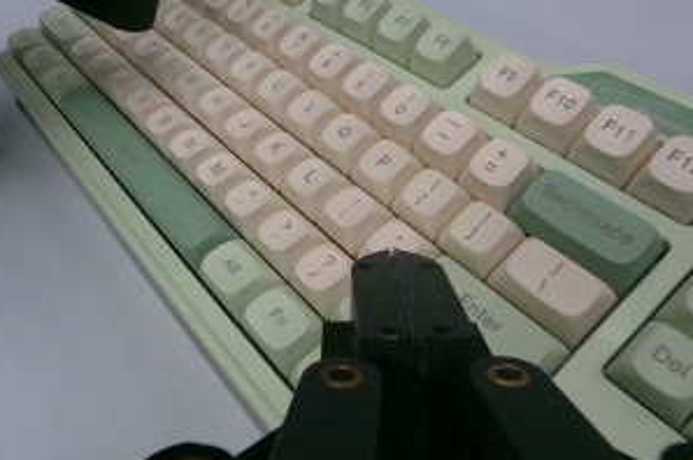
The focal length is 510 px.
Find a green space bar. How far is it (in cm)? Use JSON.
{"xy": [187, 219], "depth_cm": 16.3}
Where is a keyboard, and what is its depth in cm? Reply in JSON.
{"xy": [296, 133], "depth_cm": 17.6}
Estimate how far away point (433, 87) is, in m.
0.174
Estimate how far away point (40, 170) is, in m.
0.235
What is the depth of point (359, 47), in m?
0.191
